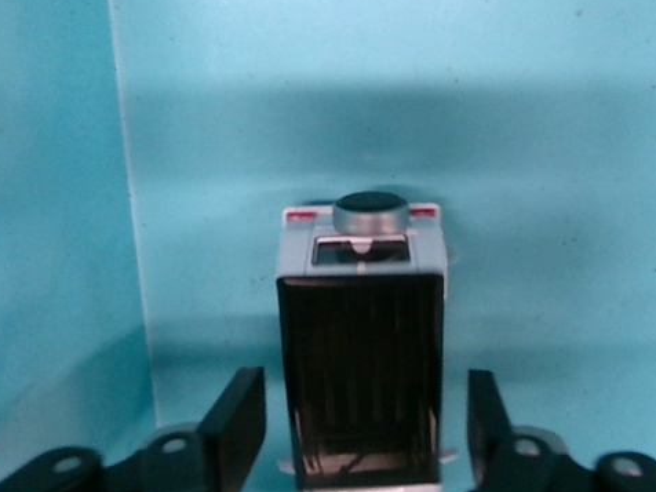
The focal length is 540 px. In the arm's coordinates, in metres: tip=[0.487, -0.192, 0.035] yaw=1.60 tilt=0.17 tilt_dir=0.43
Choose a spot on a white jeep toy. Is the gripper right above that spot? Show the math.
White jeep toy: at (360, 341)
Where the gripper would land: (369, 397)
Error right in the picture ≈ -0.002 m
Error up in the picture ≈ 0.026 m
Picture right, in the arm's axes = (cos(yaw), sin(yaw)) = (cos(1.60), sin(1.60)) = (-0.029, 1.000)
Picture up, in the arm's axes = (-sin(yaw), cos(yaw)) = (-1.000, -0.029)
Move = error right × picture right + error up × picture up = -0.002 × (-0.029, 1.000) + 0.026 × (-1.000, -0.029) = (-0.026, -0.003) m
New position = tip + move = (0.487, -0.192) + (-0.026, -0.003) = (0.461, -0.195) m
Length of the move = √((-0.026)² + (-0.003)²) = 0.026 m
Lined up (within 0.02 m)? 0.026 ≥ 0.02, so no
